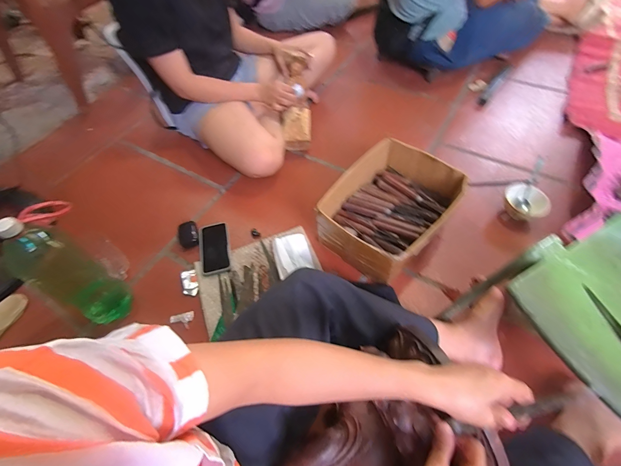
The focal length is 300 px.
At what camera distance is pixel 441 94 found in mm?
1143

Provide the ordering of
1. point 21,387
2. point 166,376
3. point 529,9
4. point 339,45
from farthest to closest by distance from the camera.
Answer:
point 339,45 → point 529,9 → point 166,376 → point 21,387

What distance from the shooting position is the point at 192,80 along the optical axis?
0.891 metres

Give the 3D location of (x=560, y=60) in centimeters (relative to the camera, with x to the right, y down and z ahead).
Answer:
(99.5, -68.6, 119.1)

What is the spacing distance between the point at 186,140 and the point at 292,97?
1.366 ft

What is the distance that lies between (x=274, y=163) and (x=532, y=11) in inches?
42.86

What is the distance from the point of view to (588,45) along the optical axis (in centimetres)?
122.0

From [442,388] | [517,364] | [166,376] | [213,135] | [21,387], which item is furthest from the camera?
[213,135]

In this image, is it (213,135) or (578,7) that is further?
(578,7)

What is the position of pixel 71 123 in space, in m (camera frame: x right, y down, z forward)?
(-0.891, -0.410, 1.116)

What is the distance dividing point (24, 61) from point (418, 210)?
1.697 metres

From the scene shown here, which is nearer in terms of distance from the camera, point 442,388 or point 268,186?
point 442,388

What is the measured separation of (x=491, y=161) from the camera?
0.944 m

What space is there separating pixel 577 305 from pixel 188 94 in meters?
1.046

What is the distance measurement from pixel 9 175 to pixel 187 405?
1194 millimetres

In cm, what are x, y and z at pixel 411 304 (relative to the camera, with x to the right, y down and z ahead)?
(23.6, 16.9, 70.2)

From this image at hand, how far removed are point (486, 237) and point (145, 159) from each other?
3.576ft

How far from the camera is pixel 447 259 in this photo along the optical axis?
80.4 cm

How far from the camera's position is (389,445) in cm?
41.1

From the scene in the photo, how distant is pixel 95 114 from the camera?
1137 mm

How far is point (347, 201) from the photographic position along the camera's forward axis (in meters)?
0.804

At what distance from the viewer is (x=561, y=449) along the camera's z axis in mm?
474

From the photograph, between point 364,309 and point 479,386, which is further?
point 364,309
